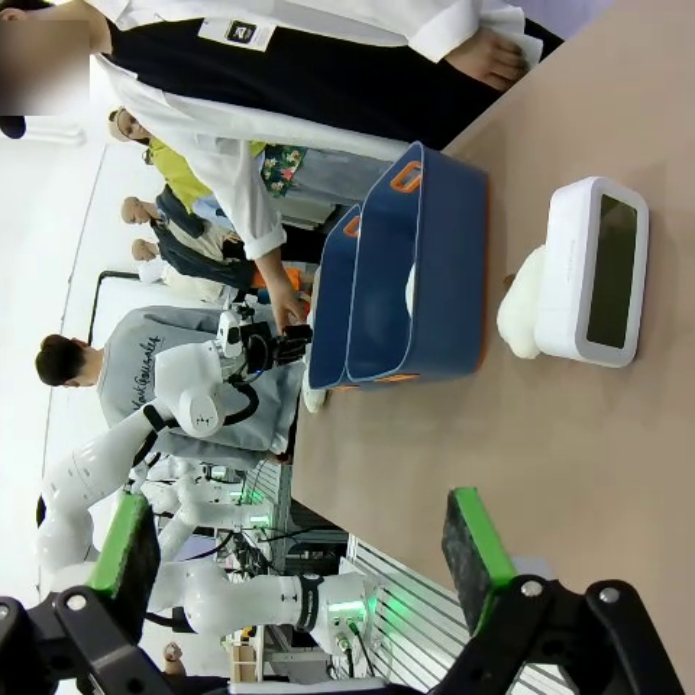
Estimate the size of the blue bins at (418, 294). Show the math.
Actual size ≈ 26.0 cm
Endpoints: (412, 377), (431, 150)
Size in pixels = √((431 - 412)² + (377 - 150)²) = 228 px
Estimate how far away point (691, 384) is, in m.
0.306
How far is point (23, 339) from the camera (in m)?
4.425
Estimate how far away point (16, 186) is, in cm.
446.7
